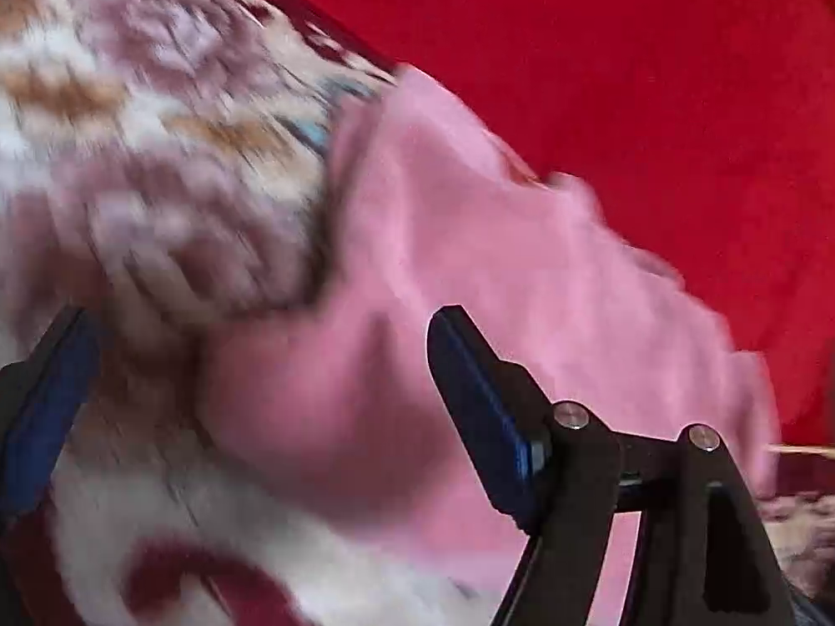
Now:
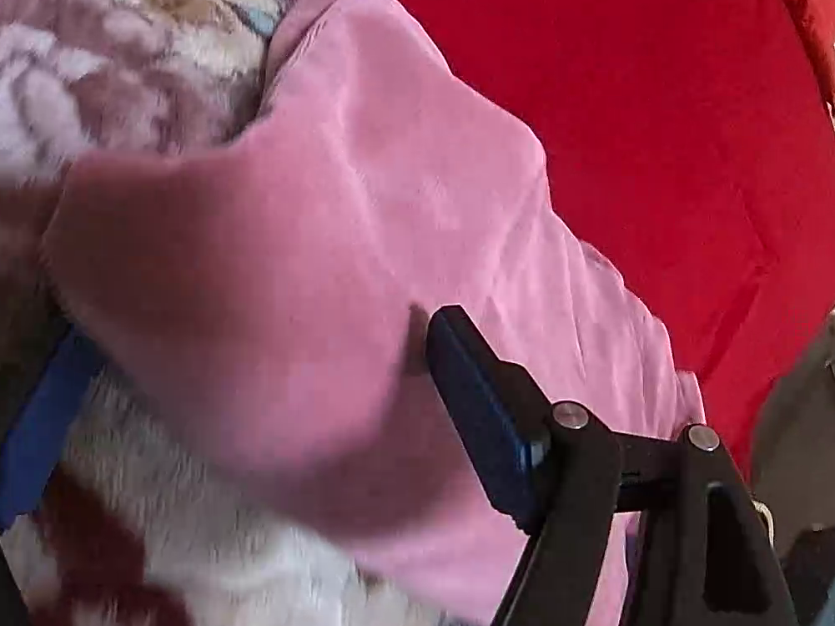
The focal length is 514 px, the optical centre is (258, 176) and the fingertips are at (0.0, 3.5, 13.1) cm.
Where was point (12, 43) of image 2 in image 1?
[112, 223]
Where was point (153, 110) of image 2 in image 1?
[245, 259]
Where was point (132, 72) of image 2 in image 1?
[219, 225]
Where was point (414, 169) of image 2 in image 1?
[466, 267]
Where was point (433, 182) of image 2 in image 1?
[483, 274]
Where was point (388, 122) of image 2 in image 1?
[438, 230]
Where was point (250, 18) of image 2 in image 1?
[304, 132]
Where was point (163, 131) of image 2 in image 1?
[257, 278]
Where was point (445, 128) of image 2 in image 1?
[487, 214]
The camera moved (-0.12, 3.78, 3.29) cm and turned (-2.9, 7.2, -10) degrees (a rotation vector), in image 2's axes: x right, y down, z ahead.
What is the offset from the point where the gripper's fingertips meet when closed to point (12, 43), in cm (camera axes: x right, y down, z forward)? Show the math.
Match in image 1: (112, 223)
Lens distortion: too large to triangulate
Depth ≈ 14.0 cm
Right of the camera ≈ -7.5 cm
Down from the camera ≈ -4.0 cm
From the fingertips = (right, down, depth) − fingertips = (-7.5, -4.0, 14.0) − (0.0, 3.5, 13.1) = (-7.5, -7.5, 0.9) cm
Is that point where the fingertips would close? no
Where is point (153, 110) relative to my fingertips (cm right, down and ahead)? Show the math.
Match in image 1: (245, 259)
Lens distortion: small
With the camera's turn undone = (245, 259) rotated by (2.9, -7.2, 10) degrees = (168, 224)
Parallax in y = 224 − 110 = 114 px
Pixels from centre = 224 − 176 = 48 px
Depth = (focal length × move down − pixels from centre × move ahead) / parallax = (514 × 3.78 − 48 × 3.29) / 114 = (1942.92 − 157.92) / 114 = 1785 / 114 = 15.7 cm
Right of the camera = (x − centre x) × depth / focal length = (153 − 258) × 15.7 / 514 = -3.2 cm
Down from the camera = (y − centre y) × depth / focal length = (110 − 176) × 15.7 / 514 = -2.0 cm
From the fingertips = (right, down, depth) − fingertips = (-3.2, -2.0, 15.7) − (0.0, 3.5, 13.1) = (-3.2, -5.5, 2.6) cm
Is that point where the fingertips would close? no
